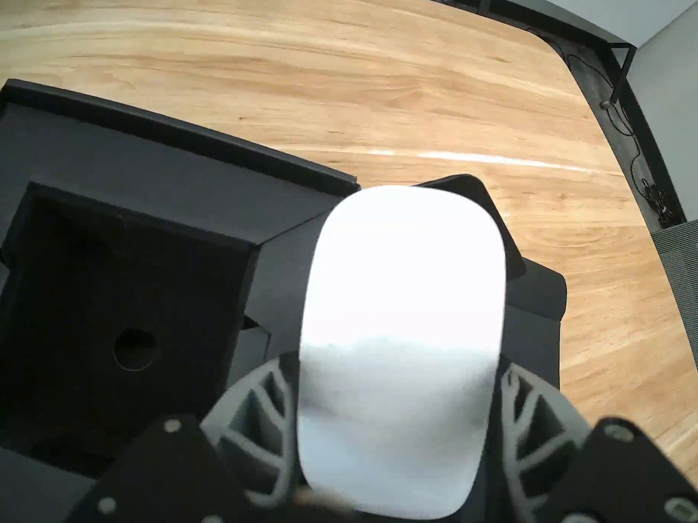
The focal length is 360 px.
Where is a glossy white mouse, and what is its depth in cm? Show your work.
Location: (400, 339)
Opposite edges: (300, 335), (497, 365)
Span in the image = √((497 - 300)² + (365 - 335)²) = 199 px
True span ≈ 5.6 cm
Distance from the camera = focal length · true span / span in the image = 360 · 5.6 / 199 = 10.1 cm
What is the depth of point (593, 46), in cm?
224.0
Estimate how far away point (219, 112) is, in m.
0.353
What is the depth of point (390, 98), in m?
0.452
